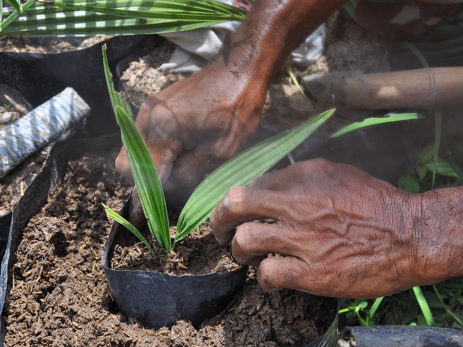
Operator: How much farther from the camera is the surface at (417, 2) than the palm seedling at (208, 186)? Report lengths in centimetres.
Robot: Roughly 7.4 centimeters
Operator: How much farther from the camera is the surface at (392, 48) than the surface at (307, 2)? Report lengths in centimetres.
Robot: Roughly 10.5 centimeters
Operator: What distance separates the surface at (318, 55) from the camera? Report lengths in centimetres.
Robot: Roughly 52.6 centimeters
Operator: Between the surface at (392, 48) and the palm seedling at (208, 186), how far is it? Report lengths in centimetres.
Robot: Roughly 22.5 centimeters
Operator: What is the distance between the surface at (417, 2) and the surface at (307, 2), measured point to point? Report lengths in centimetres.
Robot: Roughly 9.9 centimeters
